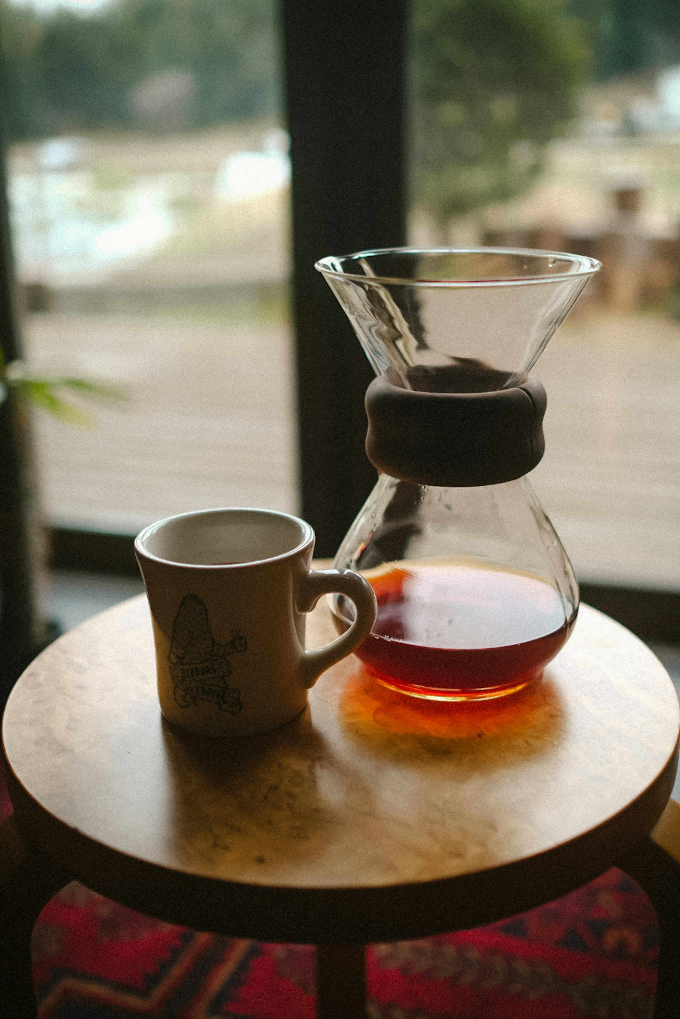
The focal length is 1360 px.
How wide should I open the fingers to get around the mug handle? About 3.5 centimetres, judging by the image.
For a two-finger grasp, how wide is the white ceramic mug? Looks like 9.9 centimetres.
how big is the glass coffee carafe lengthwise around 21.5 centimetres
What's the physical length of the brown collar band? About 7.9 centimetres, I think.
